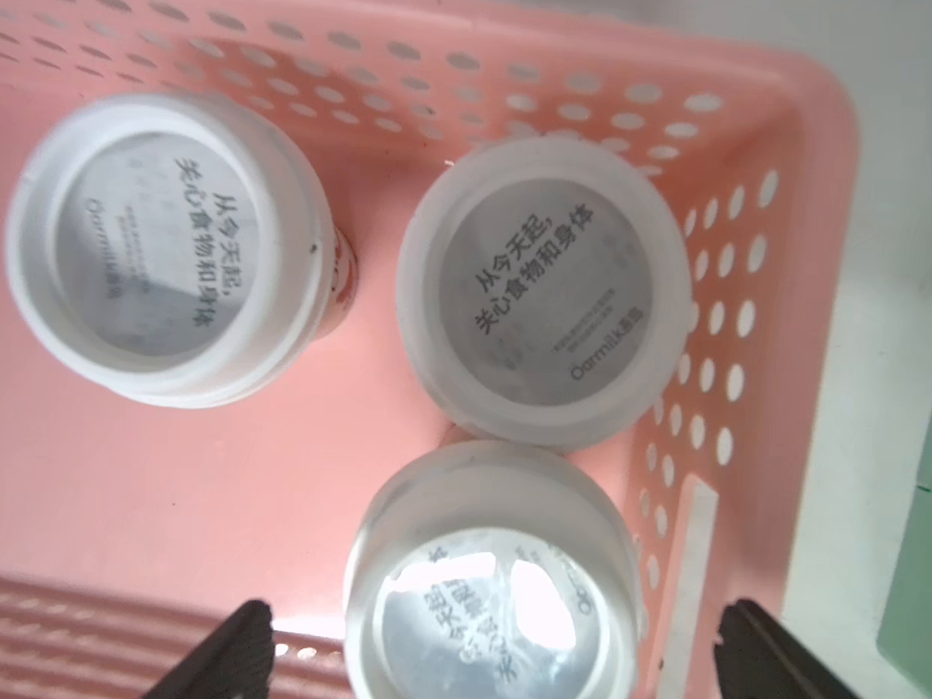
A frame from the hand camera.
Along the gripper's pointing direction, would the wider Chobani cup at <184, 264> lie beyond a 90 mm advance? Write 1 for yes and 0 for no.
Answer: 0
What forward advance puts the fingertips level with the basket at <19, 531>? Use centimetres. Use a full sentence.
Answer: Measured along the approach axis, the fingertips are short of the basket at <19, 531> by 8.0 cm.
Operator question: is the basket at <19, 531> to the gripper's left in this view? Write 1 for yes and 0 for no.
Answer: 1
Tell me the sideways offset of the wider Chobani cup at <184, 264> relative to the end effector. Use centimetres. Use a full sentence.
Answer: To line the gripper up with the wider Chobani cup at <184, 264>, it needs to move 7.3 cm left.
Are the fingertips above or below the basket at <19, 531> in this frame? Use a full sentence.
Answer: The fingertips appear below the basket at <19, 531> in the frame.
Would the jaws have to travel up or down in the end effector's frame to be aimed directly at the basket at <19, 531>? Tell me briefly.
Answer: Shift down.
